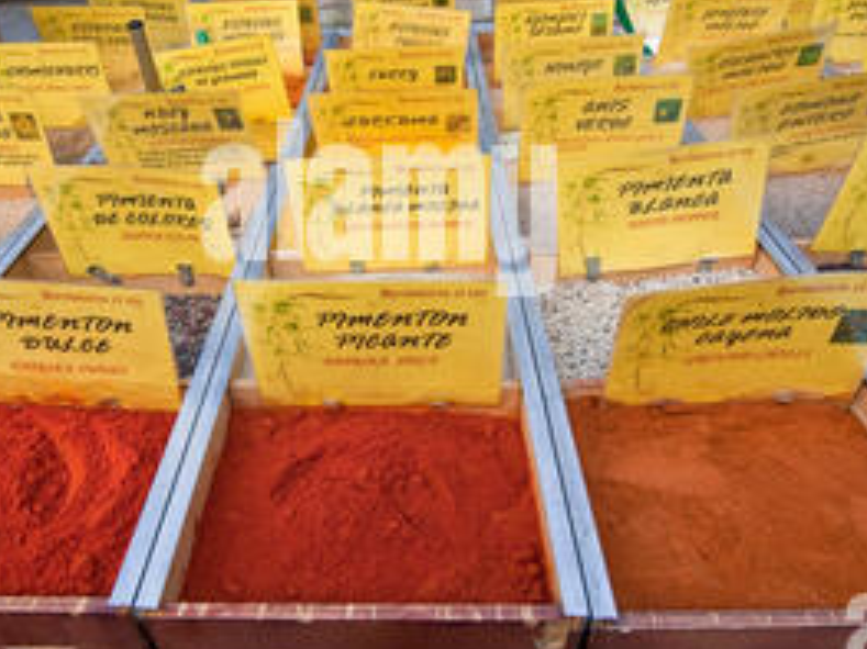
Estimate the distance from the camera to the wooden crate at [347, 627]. around 17.7 in
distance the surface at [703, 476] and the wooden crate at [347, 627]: around 11.8 in
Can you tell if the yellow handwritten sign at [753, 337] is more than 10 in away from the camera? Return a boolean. true
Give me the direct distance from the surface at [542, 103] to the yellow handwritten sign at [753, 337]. around 14.5 in
